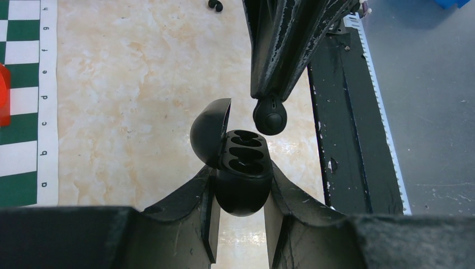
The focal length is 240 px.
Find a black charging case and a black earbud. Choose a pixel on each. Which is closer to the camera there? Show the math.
Black charging case: pixel (242, 193), depth ≈ 9.2 cm
Black earbud: pixel (270, 116), depth ≈ 11.3 cm
Compare the depths: 9.2 < 11.3
Answer: black charging case
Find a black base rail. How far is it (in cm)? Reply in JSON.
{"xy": [347, 129], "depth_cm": 38.2}
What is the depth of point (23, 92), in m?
0.299
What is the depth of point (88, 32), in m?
0.351
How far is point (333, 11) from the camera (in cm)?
9.5
